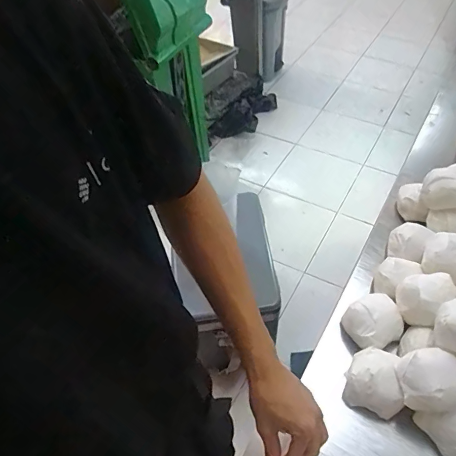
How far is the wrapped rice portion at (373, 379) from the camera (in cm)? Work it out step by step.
Edge pixels: (378, 349), (379, 417)
Actual size ≈ 9.5 cm
Apparent size = √((379 − 378)² + (417 − 349)²) = 68 px
Focal length ≈ 400 px
Distance = focal length × actual size ÷ apparent size = 400 × 9.5 ÷ 68 = 55.9 cm
